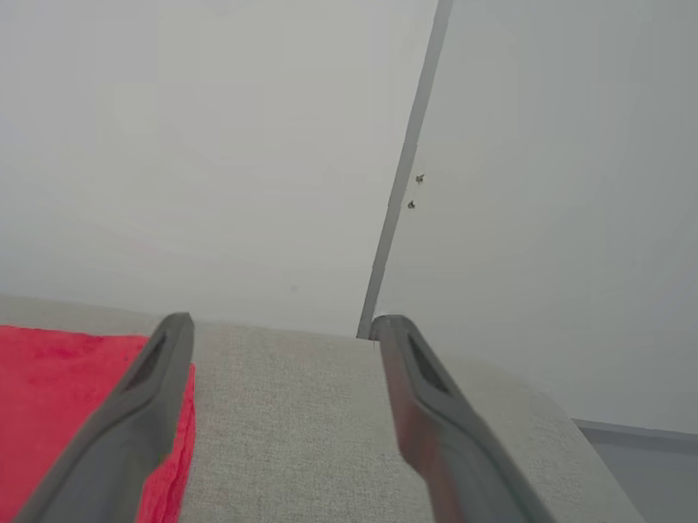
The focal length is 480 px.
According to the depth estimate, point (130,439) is 0.08 meters from the camera.
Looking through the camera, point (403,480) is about 0.33 meters away.
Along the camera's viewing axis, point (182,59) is 0.52 meters out.
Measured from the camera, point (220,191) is 0.59 meters away.
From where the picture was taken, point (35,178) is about 0.54 meters away.
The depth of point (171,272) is 0.62 meters.
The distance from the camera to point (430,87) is 0.60 meters.
